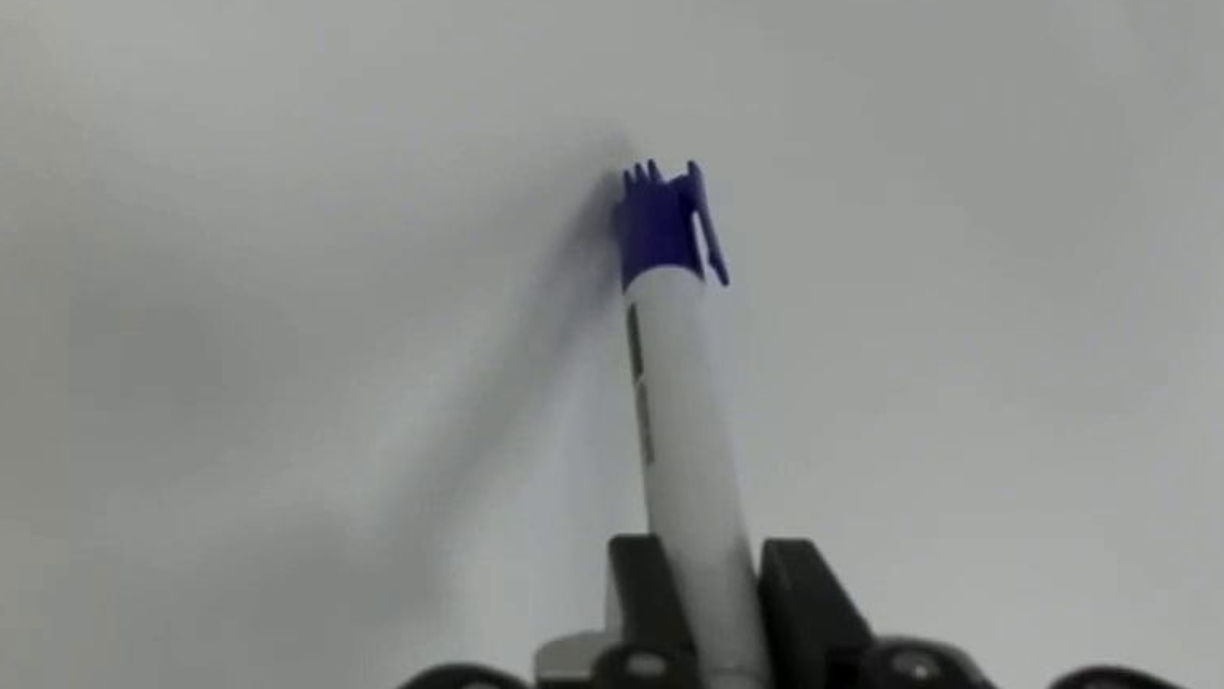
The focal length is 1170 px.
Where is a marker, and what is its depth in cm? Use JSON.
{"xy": [684, 432], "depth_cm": 18.7}
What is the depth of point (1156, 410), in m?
0.319
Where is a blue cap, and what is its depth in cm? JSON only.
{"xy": [663, 205], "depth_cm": 22.9}
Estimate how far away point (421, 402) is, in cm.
22.1
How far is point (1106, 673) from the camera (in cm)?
12.6
